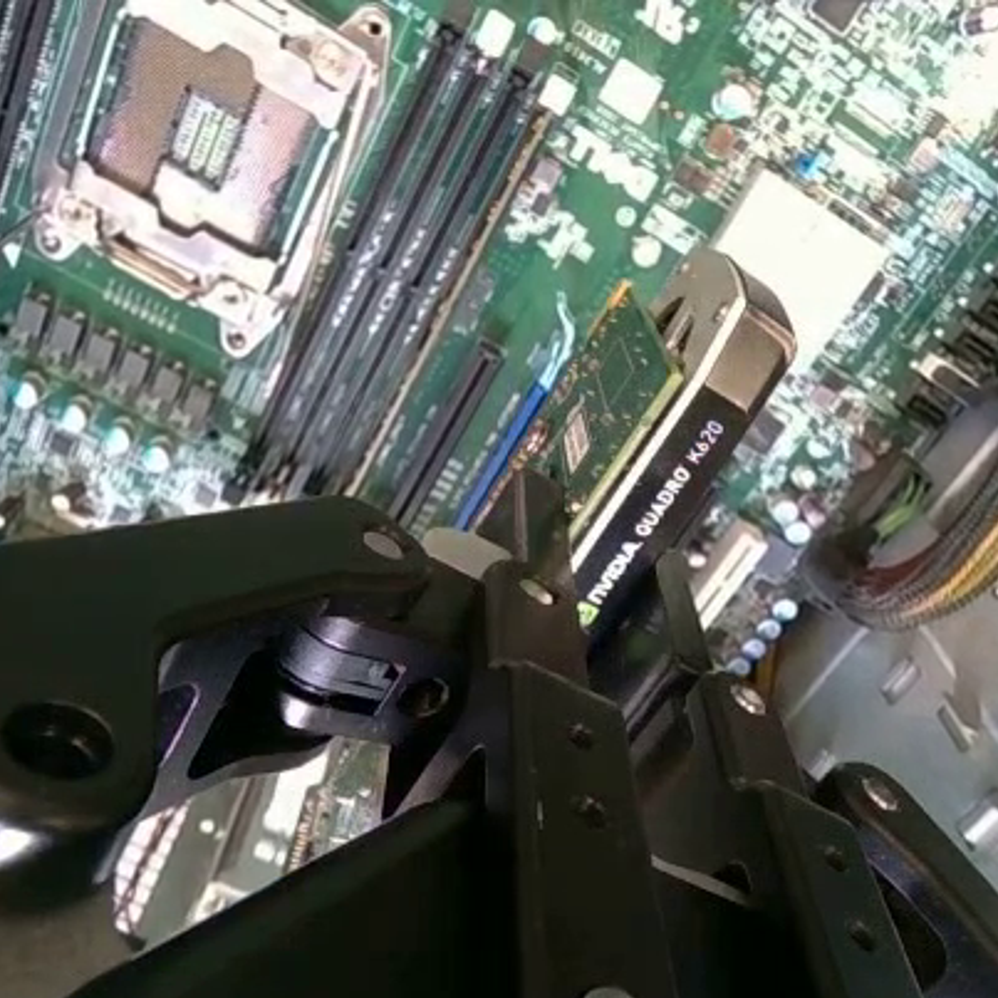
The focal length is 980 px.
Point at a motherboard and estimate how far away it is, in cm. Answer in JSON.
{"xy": [147, 258], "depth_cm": 27.8}
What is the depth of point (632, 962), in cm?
7.0
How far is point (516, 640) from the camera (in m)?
0.107
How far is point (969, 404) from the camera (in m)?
0.295
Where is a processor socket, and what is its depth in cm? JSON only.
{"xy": [231, 105], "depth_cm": 26.0}
